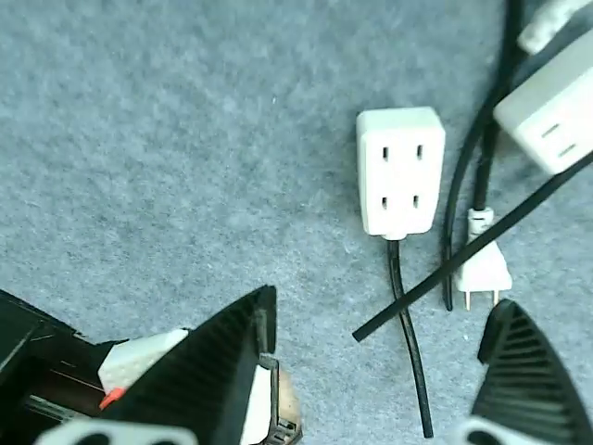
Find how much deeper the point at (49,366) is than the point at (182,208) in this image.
about 5.7 centimeters
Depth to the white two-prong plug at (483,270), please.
about 18.8 centimeters
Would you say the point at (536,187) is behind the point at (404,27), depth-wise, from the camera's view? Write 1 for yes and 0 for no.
1
